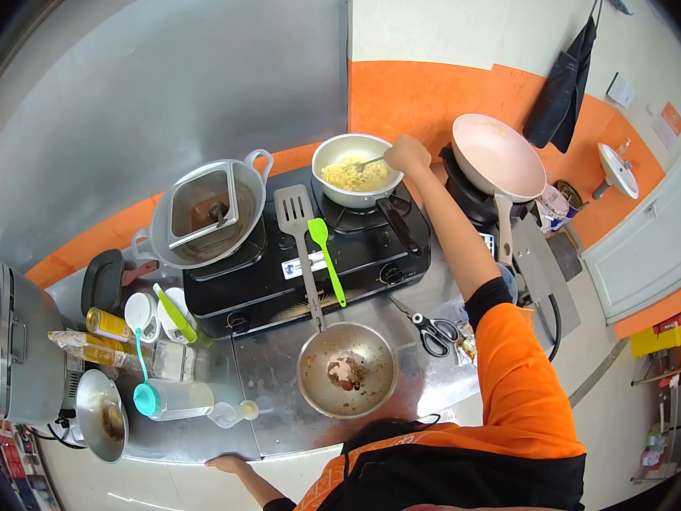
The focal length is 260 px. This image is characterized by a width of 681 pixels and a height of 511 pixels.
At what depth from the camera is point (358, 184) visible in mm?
578

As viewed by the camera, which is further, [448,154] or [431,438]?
[448,154]

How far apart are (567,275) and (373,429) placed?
200.0 cm

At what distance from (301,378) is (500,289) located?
39.4 cm

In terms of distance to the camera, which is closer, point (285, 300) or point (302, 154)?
point (285, 300)

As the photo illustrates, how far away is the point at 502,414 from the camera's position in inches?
7.33

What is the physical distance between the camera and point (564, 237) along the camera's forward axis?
1639 millimetres

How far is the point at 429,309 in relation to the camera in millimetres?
612

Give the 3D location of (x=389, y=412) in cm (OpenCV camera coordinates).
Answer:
(10.9, 35.1, 50.5)

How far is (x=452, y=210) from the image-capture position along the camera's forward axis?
1.127 ft

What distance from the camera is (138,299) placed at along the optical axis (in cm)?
56.3

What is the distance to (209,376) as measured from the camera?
54.6cm

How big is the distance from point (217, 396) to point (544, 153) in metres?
1.97

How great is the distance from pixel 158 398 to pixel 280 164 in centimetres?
76.3

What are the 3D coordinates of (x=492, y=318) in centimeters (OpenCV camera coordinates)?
(18.0, 7.3, 26.6)

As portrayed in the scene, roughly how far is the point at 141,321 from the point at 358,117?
82.4 cm

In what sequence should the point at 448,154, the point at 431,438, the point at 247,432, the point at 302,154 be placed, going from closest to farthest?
the point at 431,438, the point at 247,432, the point at 448,154, the point at 302,154

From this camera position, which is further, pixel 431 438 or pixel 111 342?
pixel 111 342

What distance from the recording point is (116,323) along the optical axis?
0.50 meters

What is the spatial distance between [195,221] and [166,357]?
332mm

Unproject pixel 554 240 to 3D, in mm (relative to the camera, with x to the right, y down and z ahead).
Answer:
(1798, -136, 1656)

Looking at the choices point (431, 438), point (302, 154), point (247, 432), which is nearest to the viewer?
point (431, 438)

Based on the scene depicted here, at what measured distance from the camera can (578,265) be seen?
1.51m
